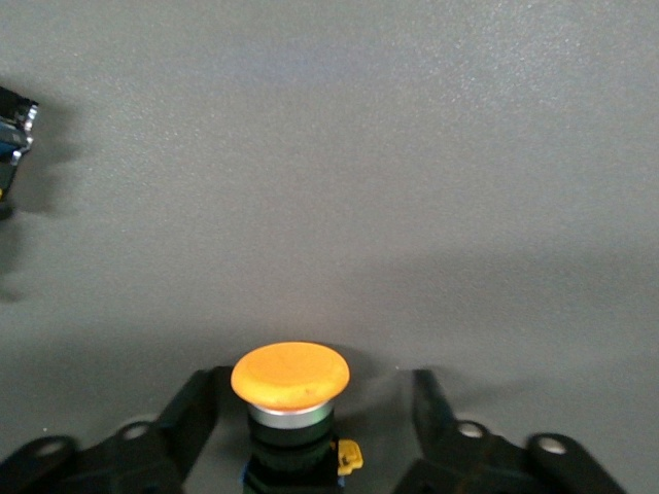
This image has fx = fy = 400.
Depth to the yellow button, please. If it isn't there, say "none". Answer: About 5.3 inches
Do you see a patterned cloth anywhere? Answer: No
